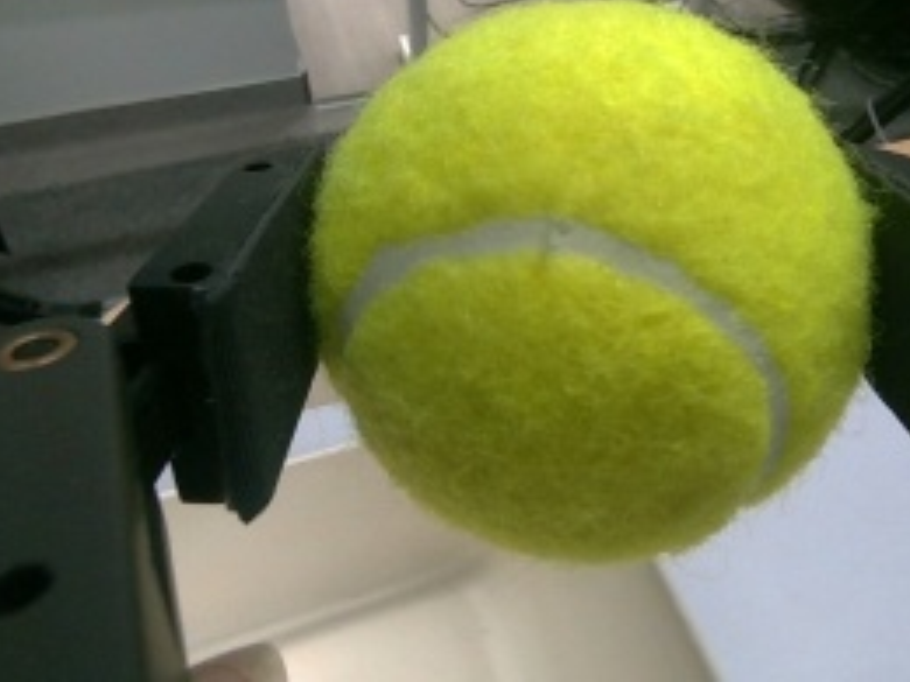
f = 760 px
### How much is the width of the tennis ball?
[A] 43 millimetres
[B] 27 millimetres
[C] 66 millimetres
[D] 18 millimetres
C

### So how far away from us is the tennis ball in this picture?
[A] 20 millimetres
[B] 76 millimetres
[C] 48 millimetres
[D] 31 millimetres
B

